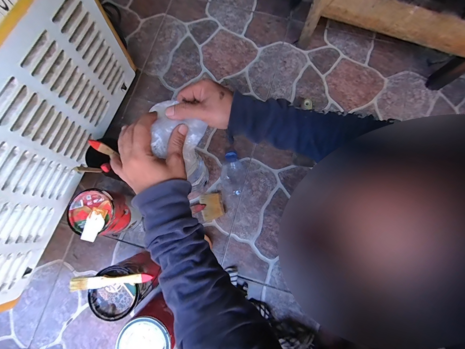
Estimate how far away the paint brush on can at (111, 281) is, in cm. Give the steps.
Edges: (69, 285), (152, 275)
Physical span ≈ 16.5 cm
Span in the image = √((152 - 69)² + (285 - 275)²) = 84 px
Focal length ≈ 210 px
Distance = focal length · physical span / span in the image = 210 · 16.5 / 84 = 41.2 cm
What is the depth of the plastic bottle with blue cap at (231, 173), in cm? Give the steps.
Edges: (236, 153), (228, 193)
Physical span ≈ 11.0 cm
Span in the image = √((236 - 228)² + (193 - 153)²) = 41 px
Distance = focal length · physical span / span in the image = 210 · 11.0 / 41 = 56.3 cm
